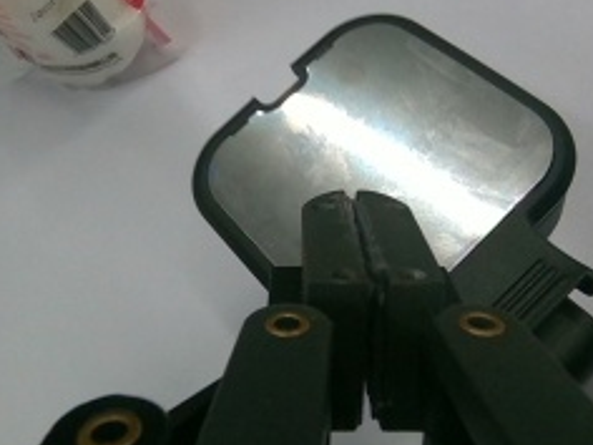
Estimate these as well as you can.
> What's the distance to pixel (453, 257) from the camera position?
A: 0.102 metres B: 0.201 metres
A
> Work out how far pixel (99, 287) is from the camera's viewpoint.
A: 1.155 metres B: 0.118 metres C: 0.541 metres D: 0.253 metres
D
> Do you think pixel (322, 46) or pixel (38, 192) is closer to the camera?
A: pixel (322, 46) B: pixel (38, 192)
A
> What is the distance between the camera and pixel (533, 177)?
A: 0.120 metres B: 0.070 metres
A
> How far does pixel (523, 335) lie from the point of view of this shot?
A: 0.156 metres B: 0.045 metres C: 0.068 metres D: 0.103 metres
C
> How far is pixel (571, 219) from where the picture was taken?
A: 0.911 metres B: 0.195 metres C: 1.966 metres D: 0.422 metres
B
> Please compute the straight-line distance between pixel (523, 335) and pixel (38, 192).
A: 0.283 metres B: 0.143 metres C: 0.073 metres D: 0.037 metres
A
